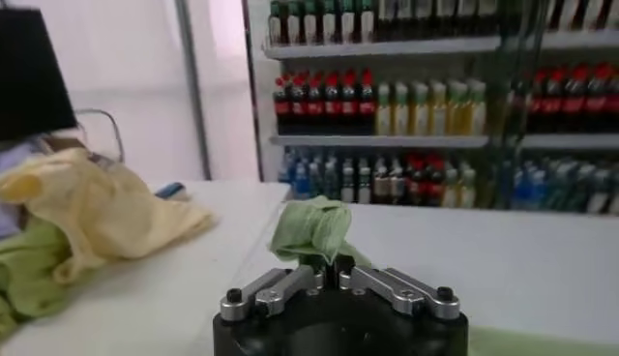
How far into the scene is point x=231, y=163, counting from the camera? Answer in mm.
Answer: 2338mm.
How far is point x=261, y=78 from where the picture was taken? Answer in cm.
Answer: 133.7cm.
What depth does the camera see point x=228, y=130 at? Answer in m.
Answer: 2.242m.
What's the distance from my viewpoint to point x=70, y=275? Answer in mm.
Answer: 390mm.
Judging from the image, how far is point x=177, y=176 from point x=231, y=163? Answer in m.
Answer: 0.412m.
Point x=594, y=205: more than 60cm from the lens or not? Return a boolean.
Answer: True
